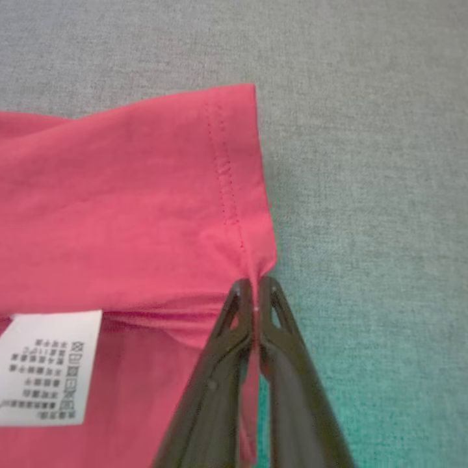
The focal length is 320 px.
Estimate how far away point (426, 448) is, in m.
0.111
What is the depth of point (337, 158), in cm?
15.2
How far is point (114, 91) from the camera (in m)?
0.167
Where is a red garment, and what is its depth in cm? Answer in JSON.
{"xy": [11, 213], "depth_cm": 11.6}
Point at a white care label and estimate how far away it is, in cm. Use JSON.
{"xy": [37, 377], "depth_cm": 8.2}
